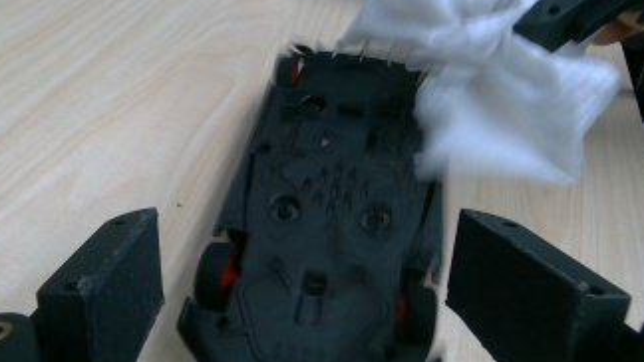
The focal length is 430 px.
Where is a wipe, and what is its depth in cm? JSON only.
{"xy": [515, 98], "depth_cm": 13.0}
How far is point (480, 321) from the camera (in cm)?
8.2
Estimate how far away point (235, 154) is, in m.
0.180
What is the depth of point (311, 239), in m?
0.113
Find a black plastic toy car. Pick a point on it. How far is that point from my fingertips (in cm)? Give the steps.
Where the fingertips would meet: pixel (307, 231), depth: about 11.2 cm
Black plastic toy car: pixel (307, 321), depth: about 10.0 cm
Ahead = object depth - fingertip depth = 10.0 - 11.2 = -1.2 cm
Right of the fingertips: about -0.1 cm
Down from the fingertips: about 2.0 cm
Straight-line distance = sqrt(ahead^2 + right^2 + down^2) = sqrt((-1.2)^2 + (-0.1)^2 + 2.0^2) = 2.3 cm
